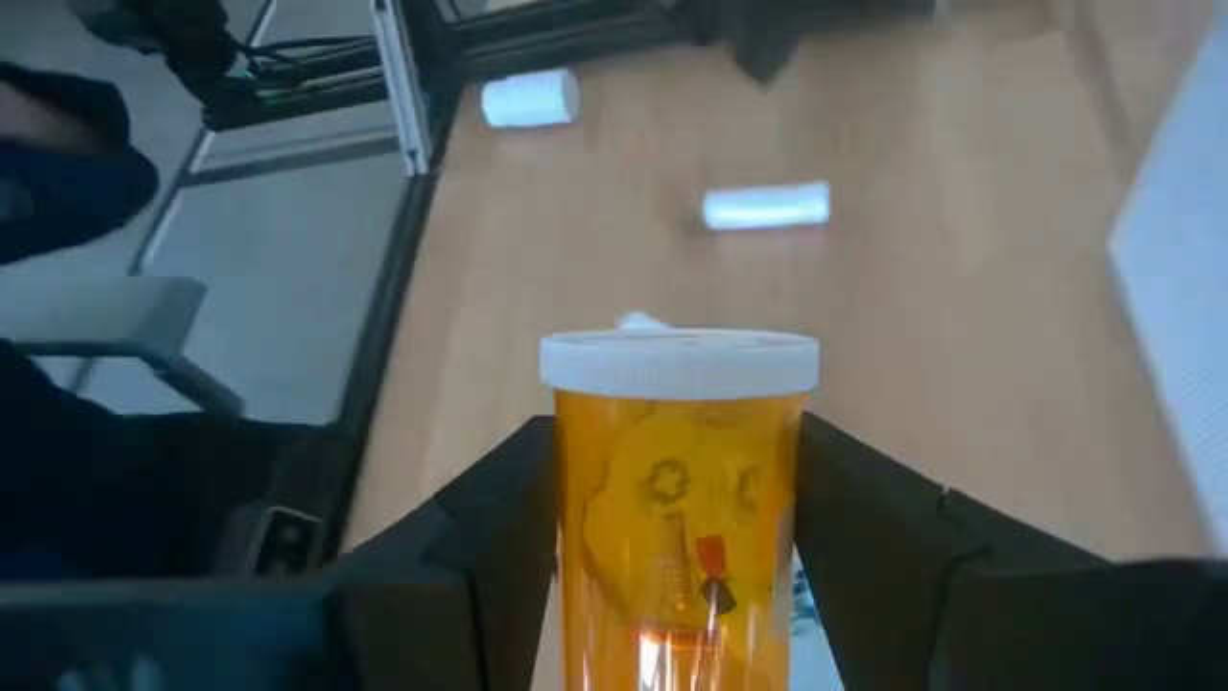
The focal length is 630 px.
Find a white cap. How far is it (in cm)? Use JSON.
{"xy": [659, 363], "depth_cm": 8.6}
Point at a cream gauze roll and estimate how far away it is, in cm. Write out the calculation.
Position in the image: (530, 98)
Opposite edges: (482, 104), (577, 94)
Span in pixels = √((577 - 482)² + (104 - 94)²) = 96 px
Real span ≈ 7.7 cm
Depth = focal length · real span / span in pixels = 630 · 7.7 / 96 = 50.5 cm
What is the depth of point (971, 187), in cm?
37.6
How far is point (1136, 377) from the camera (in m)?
0.30
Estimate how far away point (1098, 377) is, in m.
0.31
